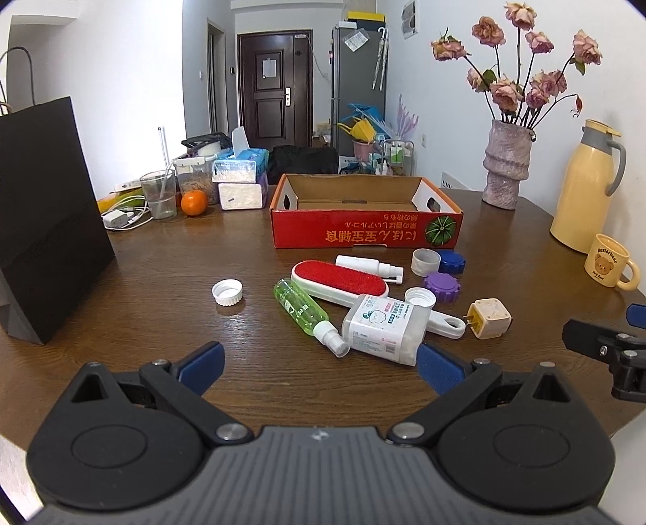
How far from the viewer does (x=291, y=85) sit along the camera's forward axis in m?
4.10

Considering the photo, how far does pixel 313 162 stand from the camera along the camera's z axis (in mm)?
1857

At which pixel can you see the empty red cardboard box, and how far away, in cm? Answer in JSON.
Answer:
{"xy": [365, 234], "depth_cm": 49.5}

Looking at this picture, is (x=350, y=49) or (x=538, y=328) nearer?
(x=538, y=328)

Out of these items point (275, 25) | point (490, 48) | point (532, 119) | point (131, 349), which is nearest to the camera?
point (131, 349)

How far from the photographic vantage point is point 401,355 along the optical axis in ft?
0.93

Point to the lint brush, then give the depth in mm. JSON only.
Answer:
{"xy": [343, 281], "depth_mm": 379}

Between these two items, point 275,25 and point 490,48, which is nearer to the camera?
point 490,48

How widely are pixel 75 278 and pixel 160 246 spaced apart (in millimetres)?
183

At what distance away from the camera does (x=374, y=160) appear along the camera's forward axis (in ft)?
7.96

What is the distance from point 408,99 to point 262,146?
3105mm

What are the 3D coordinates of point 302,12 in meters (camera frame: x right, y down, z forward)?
(-0.290, -3.925, 3.358)

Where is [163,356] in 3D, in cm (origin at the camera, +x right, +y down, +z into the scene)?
(-18.1, 10.0, 30.2)

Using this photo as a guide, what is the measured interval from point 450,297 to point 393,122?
8.863 ft

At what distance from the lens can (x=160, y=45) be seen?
75.61 inches

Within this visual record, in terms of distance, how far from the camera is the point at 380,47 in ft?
8.10

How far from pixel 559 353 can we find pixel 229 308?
0.44m

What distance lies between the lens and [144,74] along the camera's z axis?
6.736ft

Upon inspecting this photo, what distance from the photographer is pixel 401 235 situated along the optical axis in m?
0.50
